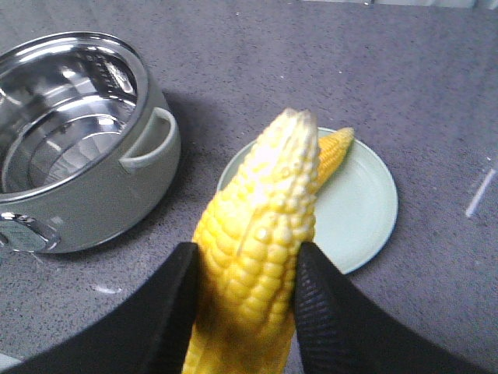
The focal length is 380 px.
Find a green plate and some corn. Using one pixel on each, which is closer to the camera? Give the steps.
Green plate: at (356, 202), depth ≈ 43.7 cm
Corn: at (253, 227), depth ≈ 11.6 cm
Depths: 11.6 < 43.7
Closer: corn
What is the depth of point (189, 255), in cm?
10.5
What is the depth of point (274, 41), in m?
0.63
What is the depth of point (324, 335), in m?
0.09
